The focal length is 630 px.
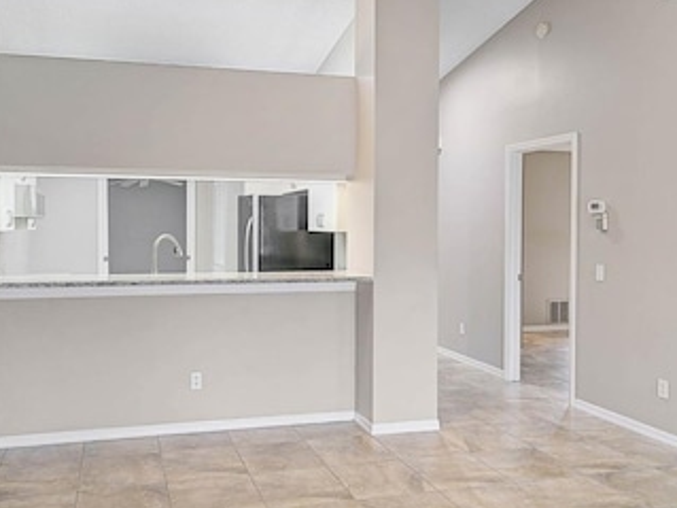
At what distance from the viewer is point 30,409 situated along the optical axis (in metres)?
3.84

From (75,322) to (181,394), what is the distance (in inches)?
33.4

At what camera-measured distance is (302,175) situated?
4.42 meters

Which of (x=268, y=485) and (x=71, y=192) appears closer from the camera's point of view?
(x=268, y=485)

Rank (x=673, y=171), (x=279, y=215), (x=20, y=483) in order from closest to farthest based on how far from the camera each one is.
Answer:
(x=20, y=483) < (x=673, y=171) < (x=279, y=215)

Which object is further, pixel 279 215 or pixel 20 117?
pixel 279 215

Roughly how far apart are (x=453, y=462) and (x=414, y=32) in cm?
274

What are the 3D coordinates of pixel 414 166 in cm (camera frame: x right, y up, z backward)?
(50, 59, -432)

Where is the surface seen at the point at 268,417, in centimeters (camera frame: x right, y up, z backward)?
(-50, -113, -439)

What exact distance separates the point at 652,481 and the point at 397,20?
3131mm

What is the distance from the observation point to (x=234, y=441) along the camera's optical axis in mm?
4073

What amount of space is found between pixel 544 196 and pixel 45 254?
22.9ft

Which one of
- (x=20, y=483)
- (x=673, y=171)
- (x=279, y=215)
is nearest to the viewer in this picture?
(x=20, y=483)

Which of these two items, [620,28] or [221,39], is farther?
[221,39]

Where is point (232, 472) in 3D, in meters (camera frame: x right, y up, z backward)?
(-0.61, -1.22, -3.55)

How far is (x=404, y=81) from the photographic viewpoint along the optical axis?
4.27 metres

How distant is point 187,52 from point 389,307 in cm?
353

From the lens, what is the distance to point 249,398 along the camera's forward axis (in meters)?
4.36

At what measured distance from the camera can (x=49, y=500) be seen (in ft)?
10.1

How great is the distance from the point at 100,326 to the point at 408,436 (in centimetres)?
214

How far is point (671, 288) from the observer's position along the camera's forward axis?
433 cm

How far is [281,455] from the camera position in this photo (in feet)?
12.6

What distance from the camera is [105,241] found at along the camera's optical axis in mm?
4883
